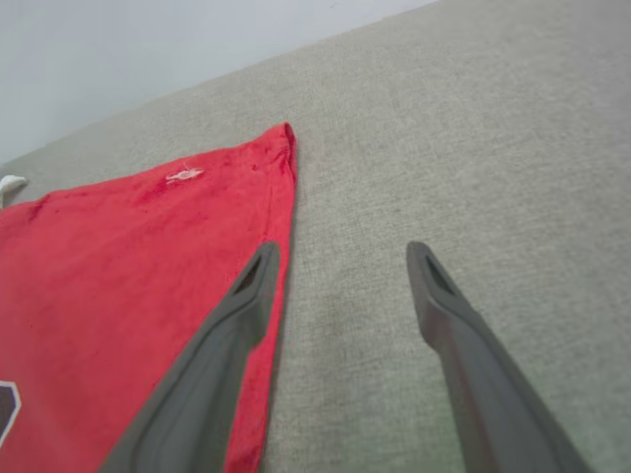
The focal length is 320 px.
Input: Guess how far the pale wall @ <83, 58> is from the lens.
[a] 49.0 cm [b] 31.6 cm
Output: a
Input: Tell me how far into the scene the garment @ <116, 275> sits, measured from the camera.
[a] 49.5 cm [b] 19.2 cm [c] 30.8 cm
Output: b
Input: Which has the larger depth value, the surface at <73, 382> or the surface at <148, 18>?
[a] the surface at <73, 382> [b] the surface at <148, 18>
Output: b
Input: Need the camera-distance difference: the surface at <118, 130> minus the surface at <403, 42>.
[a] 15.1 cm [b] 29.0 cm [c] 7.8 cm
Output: c
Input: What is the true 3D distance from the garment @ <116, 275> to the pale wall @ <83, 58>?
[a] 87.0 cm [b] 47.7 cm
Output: b
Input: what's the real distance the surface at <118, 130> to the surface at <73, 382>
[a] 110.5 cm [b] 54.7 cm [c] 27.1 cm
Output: c
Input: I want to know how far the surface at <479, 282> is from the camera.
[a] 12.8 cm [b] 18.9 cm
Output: a
